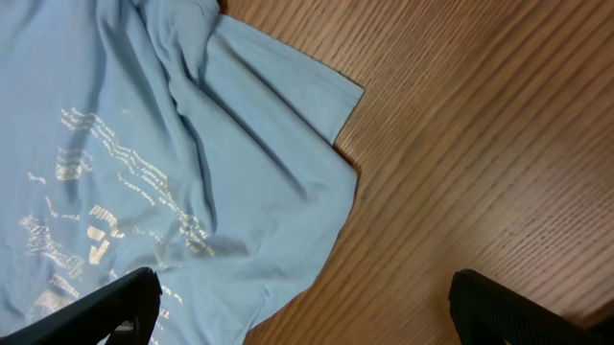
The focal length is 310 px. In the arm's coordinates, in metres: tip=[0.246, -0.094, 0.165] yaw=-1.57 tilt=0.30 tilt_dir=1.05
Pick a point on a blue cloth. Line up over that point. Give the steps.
Blue cloth: pixel (176, 173)
Going straight down, the gripper lands at: (361, 157)
Offset right in the image ≈ -0.183 m
Offset up in the image ≈ -0.030 m
Image right, in the arm's axes = (cos(yaw), sin(yaw)) = (cos(-1.57), sin(-1.57)) = (0.001, -1.000)
Image up, in the arm's axes = (-sin(yaw), cos(yaw)) = (1.000, 0.001)
Move = offset right × image right + offset up × image up = -0.183 × (0.001, -1.000) + (-0.030) × (1.000, 0.001) = (-0.030, 0.183) m
New position = tip + move = (0.246, -0.094) + (-0.030, 0.183) = (0.216, 0.089) m
Distance to move = √((-0.030)² + 0.183²) = 0.185 m
Already lined up (within 0.02 m)? 0.185 ≥ 0.02, so no
